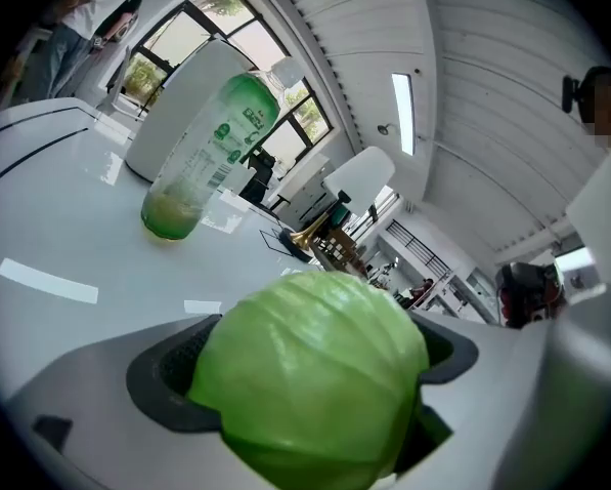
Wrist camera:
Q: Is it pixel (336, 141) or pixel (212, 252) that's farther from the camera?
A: Looks like pixel (336, 141).
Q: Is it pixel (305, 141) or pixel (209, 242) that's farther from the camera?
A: Looks like pixel (305, 141).
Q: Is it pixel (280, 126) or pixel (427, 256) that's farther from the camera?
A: Looks like pixel (427, 256).
